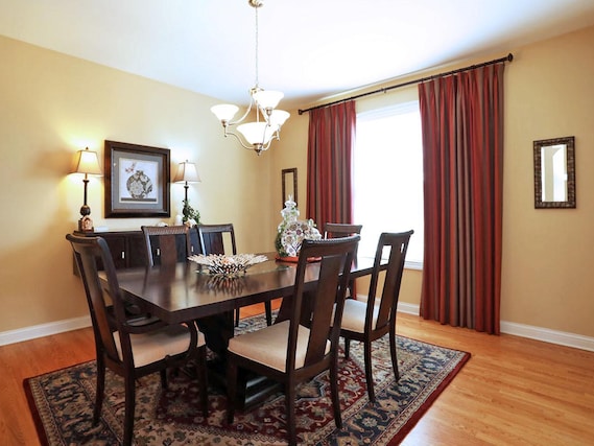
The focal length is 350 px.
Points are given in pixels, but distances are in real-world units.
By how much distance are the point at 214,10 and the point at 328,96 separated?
7.30 feet

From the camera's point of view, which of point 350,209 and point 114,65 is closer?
point 114,65

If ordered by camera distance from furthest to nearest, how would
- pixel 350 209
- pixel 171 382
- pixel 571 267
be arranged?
pixel 350 209 > pixel 571 267 > pixel 171 382

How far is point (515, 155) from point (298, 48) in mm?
2231

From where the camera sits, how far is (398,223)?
13.5 ft

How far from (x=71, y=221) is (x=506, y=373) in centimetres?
394

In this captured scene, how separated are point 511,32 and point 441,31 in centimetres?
59

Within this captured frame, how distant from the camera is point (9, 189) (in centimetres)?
296

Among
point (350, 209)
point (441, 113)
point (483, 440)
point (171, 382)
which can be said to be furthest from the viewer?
point (350, 209)

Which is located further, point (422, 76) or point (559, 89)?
point (422, 76)

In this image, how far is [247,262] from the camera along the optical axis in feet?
7.12

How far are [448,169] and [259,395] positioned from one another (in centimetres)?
281

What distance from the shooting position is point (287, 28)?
2.87 m

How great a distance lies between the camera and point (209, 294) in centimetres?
162

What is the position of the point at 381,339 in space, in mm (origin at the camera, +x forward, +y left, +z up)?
(3053, -734, -1021)

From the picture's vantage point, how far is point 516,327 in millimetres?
3293

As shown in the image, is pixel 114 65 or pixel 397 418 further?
pixel 114 65

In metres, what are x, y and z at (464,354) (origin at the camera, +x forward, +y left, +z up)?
(2.80, -1.32, -1.04)

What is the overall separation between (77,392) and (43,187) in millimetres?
1994

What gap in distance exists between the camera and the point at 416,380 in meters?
2.36

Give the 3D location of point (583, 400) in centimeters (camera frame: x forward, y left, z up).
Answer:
(216, -173, -107)

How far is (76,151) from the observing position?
3.27 m

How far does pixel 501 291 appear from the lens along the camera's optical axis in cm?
337
